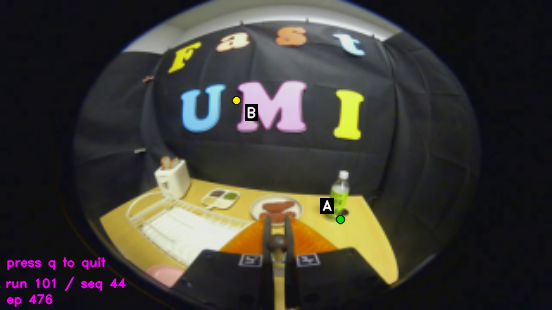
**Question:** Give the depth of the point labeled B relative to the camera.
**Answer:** Approx. 24.8 inches.

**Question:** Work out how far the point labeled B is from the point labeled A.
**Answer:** Approx. 30.2 inches.

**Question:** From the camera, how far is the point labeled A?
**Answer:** Approx. 17.2 inches.

